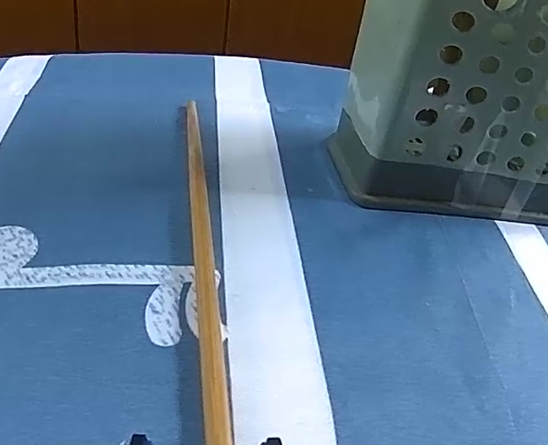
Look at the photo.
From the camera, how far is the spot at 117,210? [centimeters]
19.5 cm.
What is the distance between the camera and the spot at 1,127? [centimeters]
23.4 cm.
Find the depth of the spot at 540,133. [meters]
0.212 m.
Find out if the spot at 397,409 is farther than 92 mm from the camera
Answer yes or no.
Yes.
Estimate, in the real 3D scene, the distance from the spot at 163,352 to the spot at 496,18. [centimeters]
16.7 cm.
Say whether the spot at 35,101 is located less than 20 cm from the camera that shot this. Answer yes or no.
No.
